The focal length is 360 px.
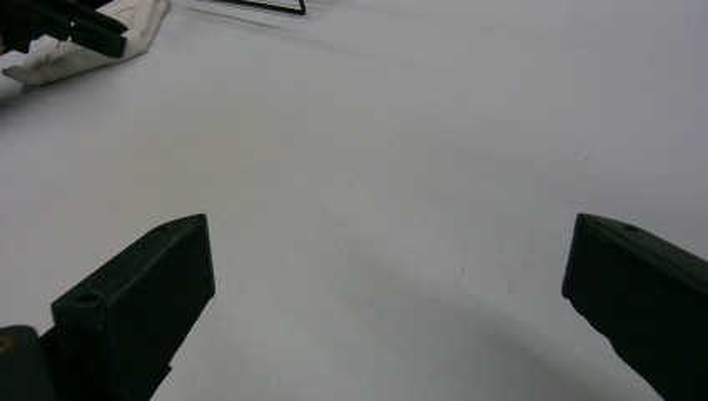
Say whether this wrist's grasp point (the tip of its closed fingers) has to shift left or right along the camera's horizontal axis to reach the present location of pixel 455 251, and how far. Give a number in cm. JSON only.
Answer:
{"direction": "right", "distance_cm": 3.3}

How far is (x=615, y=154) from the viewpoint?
163 mm

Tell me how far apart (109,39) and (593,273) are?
41.7 cm

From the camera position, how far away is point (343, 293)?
149 mm

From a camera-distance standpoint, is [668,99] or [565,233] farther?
[668,99]

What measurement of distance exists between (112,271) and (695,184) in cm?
20.0

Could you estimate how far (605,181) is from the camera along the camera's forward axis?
156 mm

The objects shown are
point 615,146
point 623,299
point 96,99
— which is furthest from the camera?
point 96,99

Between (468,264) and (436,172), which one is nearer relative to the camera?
(468,264)

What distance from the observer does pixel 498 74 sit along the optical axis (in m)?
0.22

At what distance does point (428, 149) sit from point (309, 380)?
0.401 feet

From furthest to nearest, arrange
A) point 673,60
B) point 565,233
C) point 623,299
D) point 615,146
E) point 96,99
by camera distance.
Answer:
point 96,99 → point 673,60 → point 615,146 → point 565,233 → point 623,299

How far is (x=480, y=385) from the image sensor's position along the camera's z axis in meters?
0.12

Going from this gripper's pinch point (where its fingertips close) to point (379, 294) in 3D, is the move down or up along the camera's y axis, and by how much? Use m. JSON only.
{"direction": "down", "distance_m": 0.031}

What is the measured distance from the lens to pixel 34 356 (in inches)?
2.04

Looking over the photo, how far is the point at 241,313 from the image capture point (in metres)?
0.15

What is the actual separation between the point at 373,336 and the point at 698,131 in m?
0.17

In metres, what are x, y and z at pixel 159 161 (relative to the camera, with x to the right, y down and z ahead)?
(-0.128, -0.026, 0.238)

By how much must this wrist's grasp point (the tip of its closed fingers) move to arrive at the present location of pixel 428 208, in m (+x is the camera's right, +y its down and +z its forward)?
(0.026, -0.003, 0.054)

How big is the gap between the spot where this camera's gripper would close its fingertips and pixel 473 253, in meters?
0.06

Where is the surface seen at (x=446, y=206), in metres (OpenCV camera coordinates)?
(0.043, 0.003, 0.165)

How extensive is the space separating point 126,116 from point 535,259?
0.31 m

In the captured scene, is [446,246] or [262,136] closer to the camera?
[446,246]

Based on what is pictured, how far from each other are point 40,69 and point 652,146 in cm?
49.5

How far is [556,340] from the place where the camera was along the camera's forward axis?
121 millimetres

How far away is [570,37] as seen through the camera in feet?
0.74

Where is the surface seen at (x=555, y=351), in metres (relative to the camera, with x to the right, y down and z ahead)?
(0.067, 0.050, 0.119)
